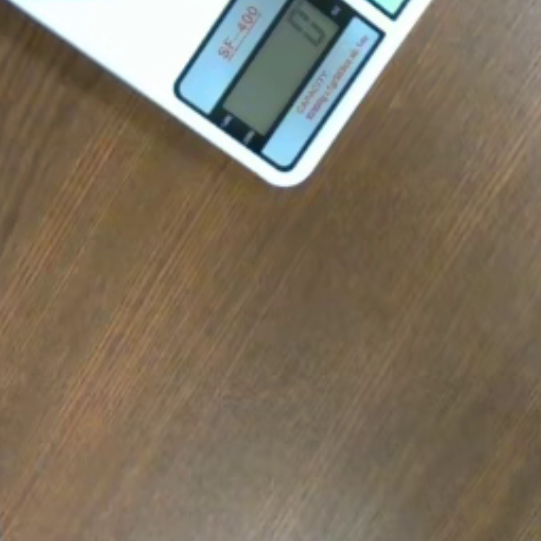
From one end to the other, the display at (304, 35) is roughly 52 mm.
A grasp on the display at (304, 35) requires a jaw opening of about 20 mm.
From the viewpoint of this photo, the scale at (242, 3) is 263 mm away.
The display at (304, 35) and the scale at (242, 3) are 26 mm apart.
